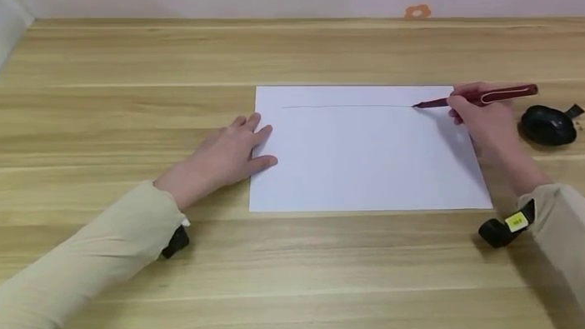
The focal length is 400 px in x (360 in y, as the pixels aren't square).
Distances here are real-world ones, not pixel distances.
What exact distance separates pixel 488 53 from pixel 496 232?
0.348m

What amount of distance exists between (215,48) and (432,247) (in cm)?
43.8

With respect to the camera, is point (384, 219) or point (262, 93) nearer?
point (384, 219)

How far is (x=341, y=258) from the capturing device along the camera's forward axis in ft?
1.504

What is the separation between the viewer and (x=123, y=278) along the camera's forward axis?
371 millimetres

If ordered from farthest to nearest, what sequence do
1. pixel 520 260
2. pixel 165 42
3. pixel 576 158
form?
1. pixel 165 42
2. pixel 576 158
3. pixel 520 260

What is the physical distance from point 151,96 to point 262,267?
0.306m

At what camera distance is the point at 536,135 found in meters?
0.527

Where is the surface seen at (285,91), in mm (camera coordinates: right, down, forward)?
(-10, -119, 570)

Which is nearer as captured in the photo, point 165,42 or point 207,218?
point 207,218

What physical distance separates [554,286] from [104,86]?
0.629m

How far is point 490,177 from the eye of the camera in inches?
19.06

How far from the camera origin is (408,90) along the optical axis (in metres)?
0.573

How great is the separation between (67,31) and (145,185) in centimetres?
40.6

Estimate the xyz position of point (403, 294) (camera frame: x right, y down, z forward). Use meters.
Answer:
(0.118, 0.151, 0.444)

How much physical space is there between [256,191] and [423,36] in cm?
40.8

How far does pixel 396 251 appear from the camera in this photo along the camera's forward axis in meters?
0.461

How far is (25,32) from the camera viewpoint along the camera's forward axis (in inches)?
24.49

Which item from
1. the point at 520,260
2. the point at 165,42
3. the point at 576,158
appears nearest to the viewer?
the point at 520,260

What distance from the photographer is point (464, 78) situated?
58.5 centimetres

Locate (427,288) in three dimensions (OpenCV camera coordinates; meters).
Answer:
(0.145, 0.145, 0.446)

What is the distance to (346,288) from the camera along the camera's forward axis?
0.444 m
